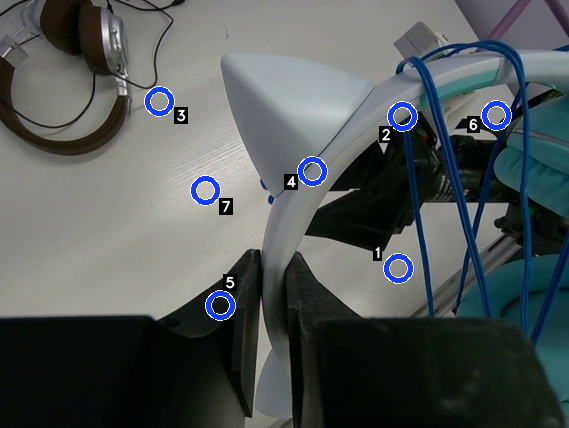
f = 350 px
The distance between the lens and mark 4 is 10.7 centimeters.
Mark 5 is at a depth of 8.7 centimeters.
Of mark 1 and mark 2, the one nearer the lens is mark 2.
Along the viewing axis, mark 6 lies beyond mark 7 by 16.4 centimeters.
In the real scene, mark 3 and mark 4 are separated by 44.4 centimeters, point to point.
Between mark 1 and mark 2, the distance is 47.2 centimeters.
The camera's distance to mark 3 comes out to 48.2 centimeters.
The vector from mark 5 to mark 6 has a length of 72.1 centimeters.
